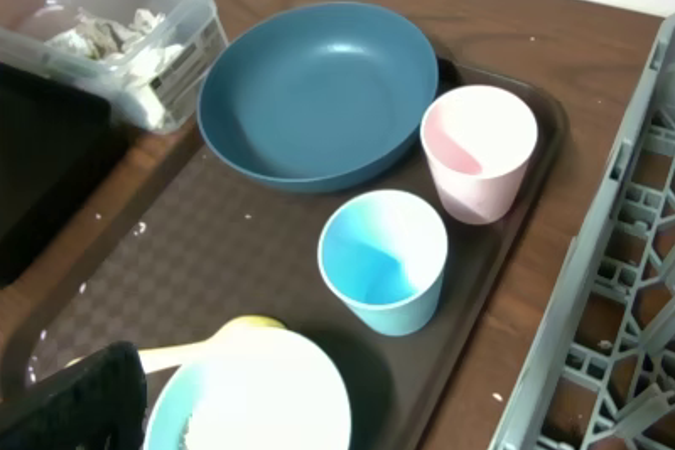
Question: Estimate the left/right move needed to align the gripper with the cup near [383, 245]. Answer in a sentence.
Answer: Lining my fingers up with the cup near [383, 245] takes a sideways move of 14 mm to the left.

Question: tool tip to the brown tray near [211, 263], distance please
Answer in a sentence.
Answer: The straight-line distance between the gripper tips and the brown tray near [211, 263] is 360 mm.

Question: How far in front of the end effector tip, along its axis, is the cup near [383, 245]? Answer in a sentence.
Answer: Along the tool axis, the cup near [383, 245] sits beyond the tool tip by 245 mm.

